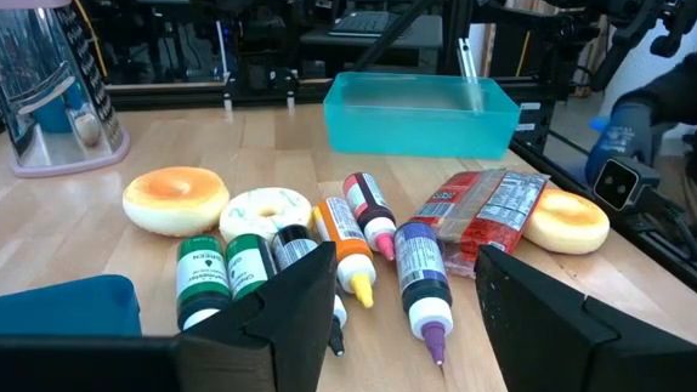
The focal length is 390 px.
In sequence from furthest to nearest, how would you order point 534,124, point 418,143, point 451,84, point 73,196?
point 534,124 → point 451,84 → point 418,143 → point 73,196

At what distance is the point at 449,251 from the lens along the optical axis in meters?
0.338

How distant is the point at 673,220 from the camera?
357 mm

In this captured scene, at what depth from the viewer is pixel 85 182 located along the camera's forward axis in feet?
1.523

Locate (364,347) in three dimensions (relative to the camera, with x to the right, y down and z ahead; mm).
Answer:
(11, 104, 269)

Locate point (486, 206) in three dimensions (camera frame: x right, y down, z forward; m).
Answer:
(0.134, 0.011, 0.377)

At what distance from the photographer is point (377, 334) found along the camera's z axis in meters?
0.278

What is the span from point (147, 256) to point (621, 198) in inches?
18.12

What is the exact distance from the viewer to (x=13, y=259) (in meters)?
0.347

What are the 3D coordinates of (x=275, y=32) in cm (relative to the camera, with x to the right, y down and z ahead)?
(-12.1, -27.1, 65.2)

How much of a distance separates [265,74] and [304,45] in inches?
12.54

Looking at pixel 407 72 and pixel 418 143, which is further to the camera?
pixel 407 72

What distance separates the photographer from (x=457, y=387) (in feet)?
0.796

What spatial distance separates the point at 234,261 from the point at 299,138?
0.316m

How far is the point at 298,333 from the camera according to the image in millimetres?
70

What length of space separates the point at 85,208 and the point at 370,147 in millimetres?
334

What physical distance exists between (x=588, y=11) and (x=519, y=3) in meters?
0.206

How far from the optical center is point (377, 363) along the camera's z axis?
25.8 centimetres

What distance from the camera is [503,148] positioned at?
52.2 centimetres

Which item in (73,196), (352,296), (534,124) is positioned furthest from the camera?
(534,124)

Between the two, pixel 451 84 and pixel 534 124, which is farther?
pixel 534 124

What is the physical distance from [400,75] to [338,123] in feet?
0.689

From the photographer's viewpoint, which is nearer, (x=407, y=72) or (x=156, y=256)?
(x=156, y=256)
